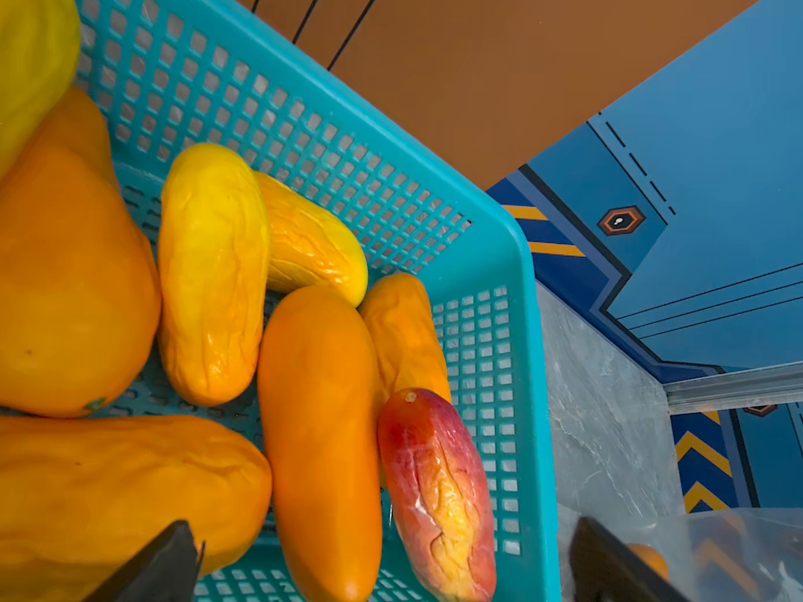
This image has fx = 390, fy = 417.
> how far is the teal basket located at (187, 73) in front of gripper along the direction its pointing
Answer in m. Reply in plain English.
The axial distance from the jaws to the teal basket located at (187, 73) is 0.169 metres.
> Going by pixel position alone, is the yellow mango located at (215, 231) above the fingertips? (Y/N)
Y.
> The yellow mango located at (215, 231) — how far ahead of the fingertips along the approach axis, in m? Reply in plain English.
For the fingertips to be even with the yellow mango located at (215, 231), the arm must advance 0.105 metres.
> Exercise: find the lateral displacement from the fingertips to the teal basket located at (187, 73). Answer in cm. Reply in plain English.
The left-right offset of the teal basket located at (187, 73) with respect to the end effector is 10.2 centimetres left.
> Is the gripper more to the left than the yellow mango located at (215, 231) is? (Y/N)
N
